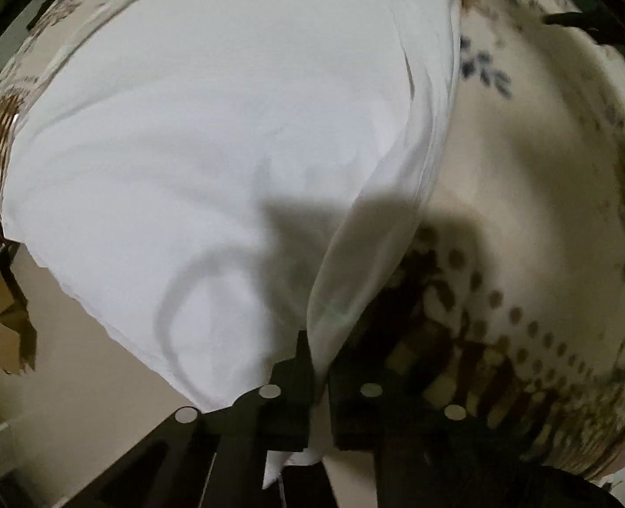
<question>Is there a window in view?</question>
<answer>Nope.</answer>
